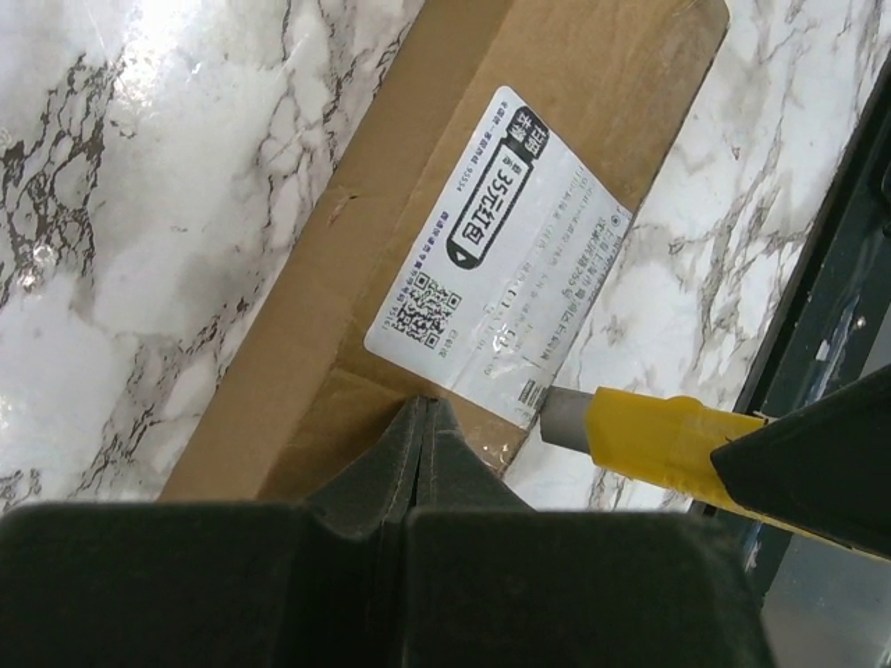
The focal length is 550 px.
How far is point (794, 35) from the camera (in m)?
0.315
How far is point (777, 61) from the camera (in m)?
0.312
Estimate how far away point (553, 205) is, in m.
0.154
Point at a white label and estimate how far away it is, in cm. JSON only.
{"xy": [506, 267], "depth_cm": 15.1}
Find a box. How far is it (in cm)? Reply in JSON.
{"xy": [607, 73], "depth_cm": 15.4}
